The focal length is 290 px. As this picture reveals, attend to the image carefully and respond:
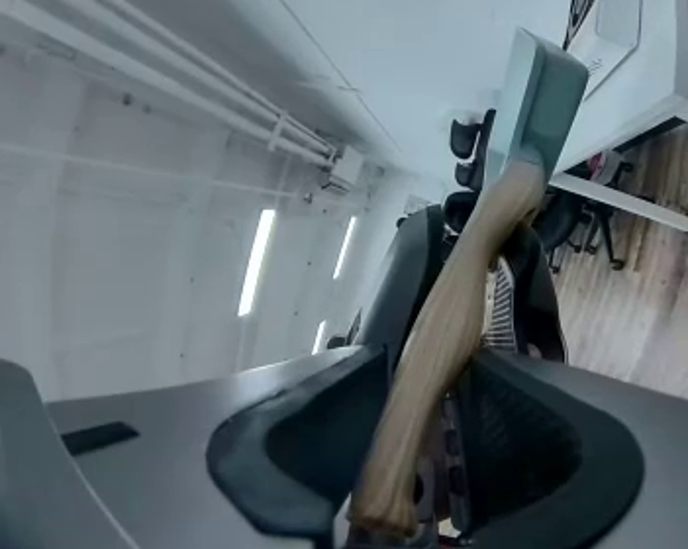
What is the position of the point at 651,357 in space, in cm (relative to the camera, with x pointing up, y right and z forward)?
(-45.8, 127.7, 86.6)

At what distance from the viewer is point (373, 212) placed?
4.884m

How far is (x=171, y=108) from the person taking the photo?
2.416 m

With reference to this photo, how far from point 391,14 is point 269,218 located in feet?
8.007

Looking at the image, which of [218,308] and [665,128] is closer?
[665,128]

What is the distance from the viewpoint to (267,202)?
3937 millimetres

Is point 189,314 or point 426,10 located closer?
point 426,10

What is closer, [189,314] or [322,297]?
[189,314]

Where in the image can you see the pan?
(540,120)

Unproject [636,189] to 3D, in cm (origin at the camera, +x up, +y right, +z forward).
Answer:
(42.7, 168.0, 113.9)

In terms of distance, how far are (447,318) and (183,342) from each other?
13.574 feet

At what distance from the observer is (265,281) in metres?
4.515

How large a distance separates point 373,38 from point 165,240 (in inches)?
108.78

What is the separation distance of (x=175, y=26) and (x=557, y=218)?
2799 millimetres

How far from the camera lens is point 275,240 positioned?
14.278 ft

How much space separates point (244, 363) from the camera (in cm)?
472.1

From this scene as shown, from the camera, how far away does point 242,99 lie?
192.0 cm

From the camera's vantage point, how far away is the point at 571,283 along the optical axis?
1.895 metres
